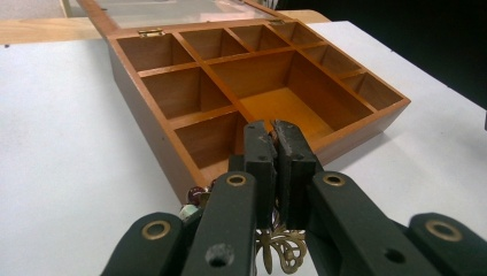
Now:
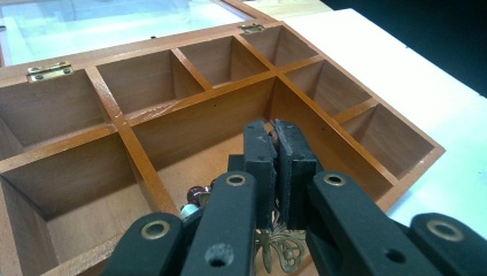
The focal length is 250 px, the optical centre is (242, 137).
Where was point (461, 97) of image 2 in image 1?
[433, 87]
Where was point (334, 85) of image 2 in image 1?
[335, 63]
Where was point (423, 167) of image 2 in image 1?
[394, 107]
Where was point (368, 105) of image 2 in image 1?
[358, 72]
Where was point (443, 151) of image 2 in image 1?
[409, 101]
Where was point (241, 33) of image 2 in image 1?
[269, 24]
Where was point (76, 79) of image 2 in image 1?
[164, 40]
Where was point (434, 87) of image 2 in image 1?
[412, 79]
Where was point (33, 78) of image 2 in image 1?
[142, 35]
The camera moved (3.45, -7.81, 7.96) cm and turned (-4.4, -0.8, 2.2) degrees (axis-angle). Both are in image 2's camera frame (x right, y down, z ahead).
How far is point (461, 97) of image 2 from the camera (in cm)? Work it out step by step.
Same point in image 1: (433, 87)
Lens distortion: small
Without the rotation = (433, 87) rotated by (4.4, 0.8, -2.2) degrees = (440, 58)
Shift in y = 58 - 97 = -39 px
Pixels from centre = 58 - 137 = -79 px
Depth = (focal length * move down - pixels from centre * move ahead) / shift = (250 * (-7.81) - (-79) * 7.96) / (-39) = (-1952.5 - (-628.84)) / (-39) = -1323.66 / (-39) = 33.9 cm
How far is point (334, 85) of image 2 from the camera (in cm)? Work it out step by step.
Same point in image 1: (335, 63)
Lens distortion: small
Without the rotation = (335, 63) rotated by (4.4, 0.8, -2.2) degrees = (338, 37)
Shift in y = 37 - 85 = -48 px
Pixels from centre = 37 - 137 = -100 px
Depth = (focal length * move down - pixels from centre * move ahead) / shift = (250 * (-7.81) - (-100) * 7.96) / (-48) = (-1952.5 - (-796)) / (-48) = -1156.5 / (-48) = 24.1 cm
